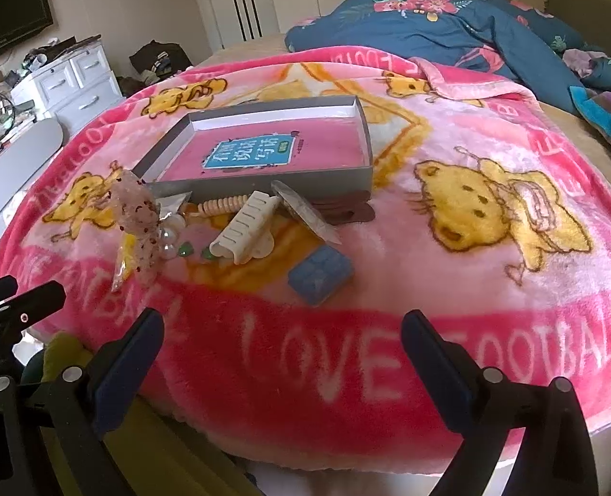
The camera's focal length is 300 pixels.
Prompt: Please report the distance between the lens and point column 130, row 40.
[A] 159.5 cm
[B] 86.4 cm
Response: [A]

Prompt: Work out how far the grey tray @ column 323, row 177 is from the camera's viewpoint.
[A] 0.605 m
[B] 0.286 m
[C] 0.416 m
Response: [B]

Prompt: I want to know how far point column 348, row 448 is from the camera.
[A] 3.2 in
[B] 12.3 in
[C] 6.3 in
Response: [C]

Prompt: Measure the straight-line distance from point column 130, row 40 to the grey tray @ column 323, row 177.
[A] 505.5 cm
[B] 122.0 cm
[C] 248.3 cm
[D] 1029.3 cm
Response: [C]

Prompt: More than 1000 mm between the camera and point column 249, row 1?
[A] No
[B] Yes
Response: [B]

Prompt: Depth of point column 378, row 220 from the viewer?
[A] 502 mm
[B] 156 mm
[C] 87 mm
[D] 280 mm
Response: [D]

